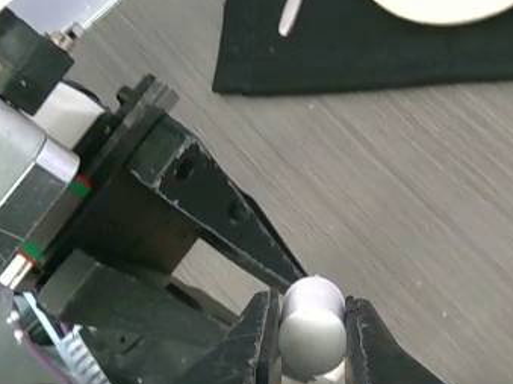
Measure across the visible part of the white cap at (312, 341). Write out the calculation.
Real size: about 2.5 cm
Endpoints: (312, 277), (312, 378)
Size in the image = 378 - 277 = 101 px
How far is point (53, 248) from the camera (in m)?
0.177
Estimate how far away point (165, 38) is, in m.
0.640
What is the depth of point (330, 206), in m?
0.550
